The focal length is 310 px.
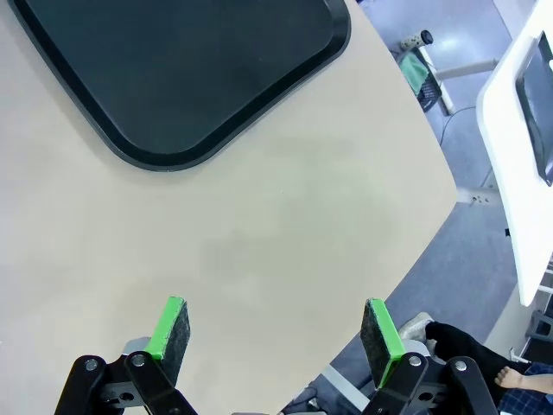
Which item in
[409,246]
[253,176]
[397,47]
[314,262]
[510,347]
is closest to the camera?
[253,176]

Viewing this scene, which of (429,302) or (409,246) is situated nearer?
(409,246)

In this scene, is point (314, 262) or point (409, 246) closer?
point (314, 262)

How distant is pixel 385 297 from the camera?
0.355 meters

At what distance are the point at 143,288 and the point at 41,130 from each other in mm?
159

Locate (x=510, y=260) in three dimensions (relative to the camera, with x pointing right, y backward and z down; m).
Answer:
(2.008, -2.144, 0.395)

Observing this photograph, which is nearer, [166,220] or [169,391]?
[169,391]

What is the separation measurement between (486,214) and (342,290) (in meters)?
2.059

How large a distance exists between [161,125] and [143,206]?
0.216 ft

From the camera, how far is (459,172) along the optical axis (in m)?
1.676

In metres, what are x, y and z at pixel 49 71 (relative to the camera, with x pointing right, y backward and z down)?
(-0.187, -0.186, -0.117)

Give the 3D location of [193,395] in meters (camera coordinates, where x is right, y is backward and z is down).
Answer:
(-0.086, -0.274, 0.184)

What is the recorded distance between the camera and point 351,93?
298mm

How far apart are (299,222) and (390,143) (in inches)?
5.51

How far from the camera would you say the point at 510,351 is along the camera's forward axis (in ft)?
8.471

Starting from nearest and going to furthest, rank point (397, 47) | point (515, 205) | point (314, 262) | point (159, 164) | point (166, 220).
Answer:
point (159, 164) → point (166, 220) → point (314, 262) → point (515, 205) → point (397, 47)

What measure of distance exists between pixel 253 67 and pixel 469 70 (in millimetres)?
1491

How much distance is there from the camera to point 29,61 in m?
0.176

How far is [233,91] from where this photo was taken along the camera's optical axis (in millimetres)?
248

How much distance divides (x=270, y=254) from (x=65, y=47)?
0.260m

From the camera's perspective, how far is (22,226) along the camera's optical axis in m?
0.195

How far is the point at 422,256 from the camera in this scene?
5.200 ft

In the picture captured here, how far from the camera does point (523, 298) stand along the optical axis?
0.612 m
